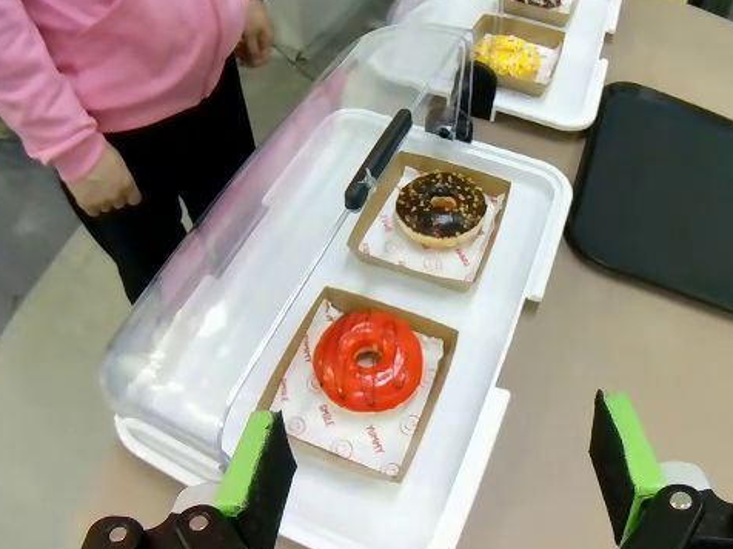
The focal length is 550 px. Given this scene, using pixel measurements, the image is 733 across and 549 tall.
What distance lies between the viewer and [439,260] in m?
0.552

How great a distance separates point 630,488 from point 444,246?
1.490 feet

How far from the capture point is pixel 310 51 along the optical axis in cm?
236.9

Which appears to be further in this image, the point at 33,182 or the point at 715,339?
the point at 33,182

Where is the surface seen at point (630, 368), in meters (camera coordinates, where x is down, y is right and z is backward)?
(0.090, 0.250, -0.482)

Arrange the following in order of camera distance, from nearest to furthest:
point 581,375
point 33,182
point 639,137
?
point 581,375 < point 639,137 < point 33,182

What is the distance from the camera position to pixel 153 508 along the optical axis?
0.431 meters

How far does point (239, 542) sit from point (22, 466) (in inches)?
65.77

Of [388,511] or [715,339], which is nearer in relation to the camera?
[388,511]

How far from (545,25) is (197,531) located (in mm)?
842

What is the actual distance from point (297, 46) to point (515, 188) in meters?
2.017

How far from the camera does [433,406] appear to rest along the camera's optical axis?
456 mm

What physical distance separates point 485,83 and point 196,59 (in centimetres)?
36.3

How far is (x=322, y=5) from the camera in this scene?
2.238 metres

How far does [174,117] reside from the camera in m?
0.742

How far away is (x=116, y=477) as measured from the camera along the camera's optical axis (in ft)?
1.468

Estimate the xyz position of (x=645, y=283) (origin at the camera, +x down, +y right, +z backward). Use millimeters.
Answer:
(10, 293, -533)

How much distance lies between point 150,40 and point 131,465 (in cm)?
46.7

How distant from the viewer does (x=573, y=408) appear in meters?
0.463

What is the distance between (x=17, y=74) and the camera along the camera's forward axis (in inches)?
19.34

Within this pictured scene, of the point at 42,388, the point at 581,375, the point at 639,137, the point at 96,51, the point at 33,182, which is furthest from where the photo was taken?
the point at 33,182

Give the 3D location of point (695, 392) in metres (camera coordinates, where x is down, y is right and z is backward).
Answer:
(0.116, 0.314, -0.462)

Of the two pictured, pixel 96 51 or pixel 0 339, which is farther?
pixel 0 339
